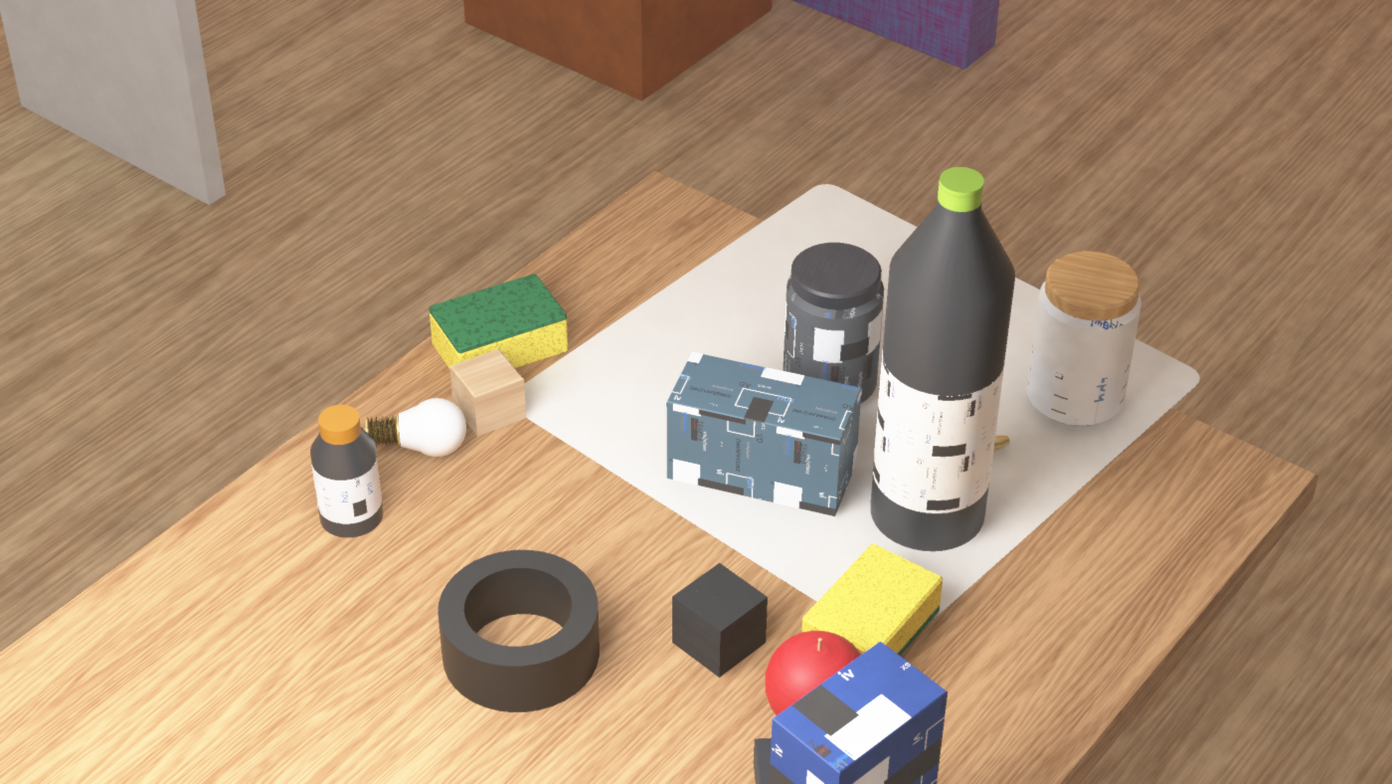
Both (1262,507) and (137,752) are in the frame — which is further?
(1262,507)

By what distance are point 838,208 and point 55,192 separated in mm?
1702

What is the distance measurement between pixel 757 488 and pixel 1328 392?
1516 millimetres

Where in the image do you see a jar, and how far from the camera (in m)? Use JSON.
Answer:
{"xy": [1084, 338], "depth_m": 1.739}

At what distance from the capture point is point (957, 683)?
5.241ft

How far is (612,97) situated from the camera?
353.8 cm

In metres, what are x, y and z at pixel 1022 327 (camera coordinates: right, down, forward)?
(0.275, -0.054, 1.898)

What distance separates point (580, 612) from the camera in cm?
158.1

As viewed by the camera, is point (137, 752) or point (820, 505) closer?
point (137, 752)

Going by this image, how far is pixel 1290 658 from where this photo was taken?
8.703 ft

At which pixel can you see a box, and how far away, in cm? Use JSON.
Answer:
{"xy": [763, 433], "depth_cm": 169.1}

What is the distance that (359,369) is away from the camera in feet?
9.959

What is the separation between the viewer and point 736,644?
1593 millimetres

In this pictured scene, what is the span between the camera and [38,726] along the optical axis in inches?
61.45

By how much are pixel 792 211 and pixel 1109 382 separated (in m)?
0.377

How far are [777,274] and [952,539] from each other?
14.06 inches

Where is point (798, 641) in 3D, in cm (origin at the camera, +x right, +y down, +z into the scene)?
(7.0, 17.0, 154.0)

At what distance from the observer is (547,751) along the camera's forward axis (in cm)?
154.7

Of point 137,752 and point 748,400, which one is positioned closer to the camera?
point 137,752
